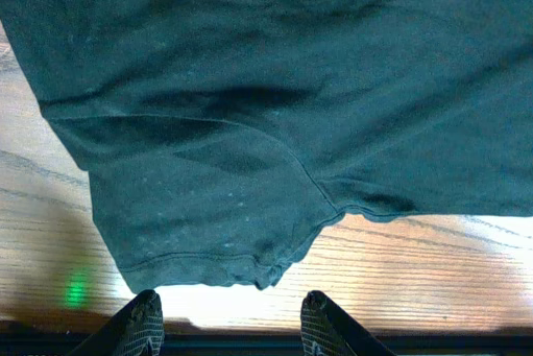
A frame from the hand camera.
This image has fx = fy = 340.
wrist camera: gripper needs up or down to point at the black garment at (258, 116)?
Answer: up
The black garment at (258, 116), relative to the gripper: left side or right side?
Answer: right
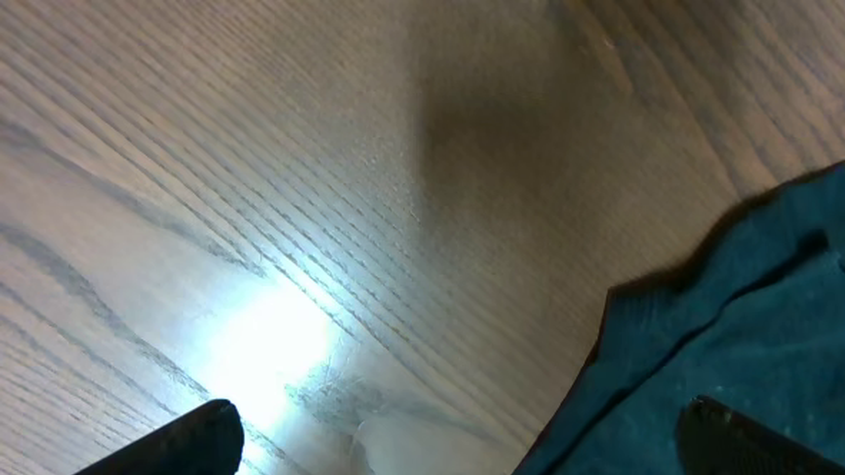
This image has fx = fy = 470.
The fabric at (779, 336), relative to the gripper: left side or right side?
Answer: right
